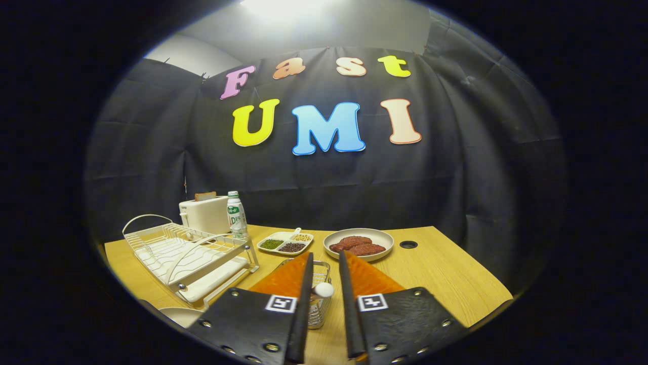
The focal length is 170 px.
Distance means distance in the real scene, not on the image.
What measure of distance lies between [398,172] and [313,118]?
0.51m

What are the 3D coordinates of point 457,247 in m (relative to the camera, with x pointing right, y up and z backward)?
(0.371, -0.191, -0.340)

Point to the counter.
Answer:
(455, 279)

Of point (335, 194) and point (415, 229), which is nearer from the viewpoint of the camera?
point (415, 229)

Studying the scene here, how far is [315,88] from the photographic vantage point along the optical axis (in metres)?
0.77

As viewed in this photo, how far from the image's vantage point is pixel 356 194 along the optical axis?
0.76m

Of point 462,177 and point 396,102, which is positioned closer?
point 462,177

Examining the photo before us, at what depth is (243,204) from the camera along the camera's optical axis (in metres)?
0.82

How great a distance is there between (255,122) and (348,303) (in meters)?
0.98

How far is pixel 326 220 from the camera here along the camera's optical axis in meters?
0.78

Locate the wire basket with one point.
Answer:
[316,315]

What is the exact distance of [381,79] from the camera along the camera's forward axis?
727mm

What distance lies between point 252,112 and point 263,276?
0.94 m

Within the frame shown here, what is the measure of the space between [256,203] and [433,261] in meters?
0.81

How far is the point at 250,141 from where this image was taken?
0.81 meters

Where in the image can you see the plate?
[180, 315]

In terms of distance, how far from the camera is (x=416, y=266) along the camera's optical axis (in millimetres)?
304

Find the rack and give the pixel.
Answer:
(187,253)

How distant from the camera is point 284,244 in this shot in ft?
1.56

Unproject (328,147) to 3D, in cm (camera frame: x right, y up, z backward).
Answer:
(0.1, 22.9, -76.8)

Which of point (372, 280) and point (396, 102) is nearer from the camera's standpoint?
point (372, 280)
